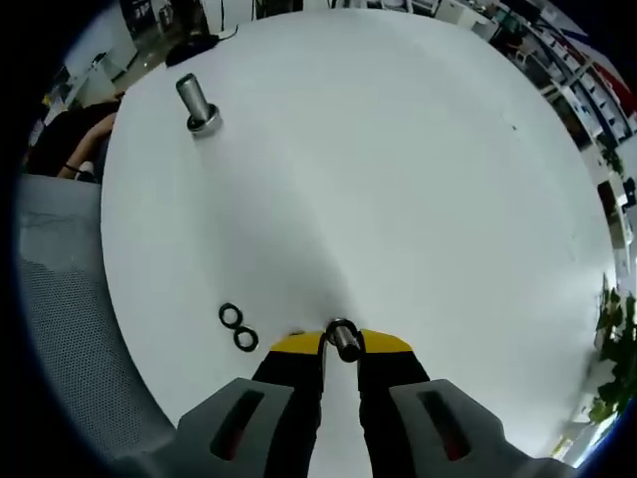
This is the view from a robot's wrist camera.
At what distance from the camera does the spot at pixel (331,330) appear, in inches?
~5.1in.
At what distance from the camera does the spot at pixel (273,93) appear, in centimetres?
~18.3cm.
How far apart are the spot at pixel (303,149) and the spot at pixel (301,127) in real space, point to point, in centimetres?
~2.6cm.
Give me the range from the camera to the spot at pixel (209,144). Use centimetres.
~16.8cm.
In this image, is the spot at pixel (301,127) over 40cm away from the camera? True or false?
False.
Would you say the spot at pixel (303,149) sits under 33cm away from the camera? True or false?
True.
